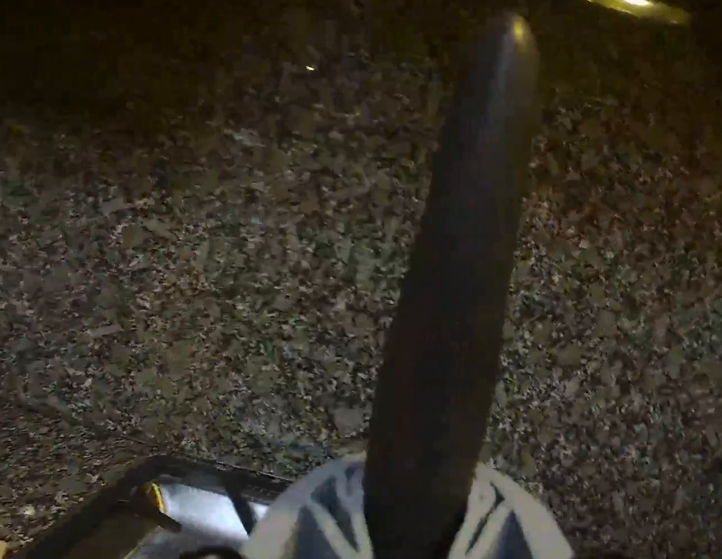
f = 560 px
Say the depth of the spot at pixel <292, 178>. (in cm) A rough figure will do.

About 50 cm.

30 cm — is the spot at pixel <446, 66> closer than that to the camera? (Y/N)

N.

I want to know how far the spot at pixel <603, 167> is from the camera. (in cm) A rough figure will do.

About 47 cm.

What is the true 3D distance from the spot at pixel <360, 19> to the spot at pixel <292, 178>? (in cm) A rough figure will do.

About 15 cm.

Work out how far the spot at pixel <230, 18> is from the camera's viewpoint. (in cm) A rough figure will do.

About 49 cm.

Which one is closer to the lens, the spot at pixel <155, 503> or the spot at pixel <360, 19>, in this image?

The spot at pixel <155, 503>.

camera to the spot at pixel <401, 48> distance pls
(in cm) A rough figure will do.

About 47 cm.

How far from the spot at pixel <230, 18> is the spot at pixel <155, 503>? (in cm) A rough figure will do.

About 41 cm.

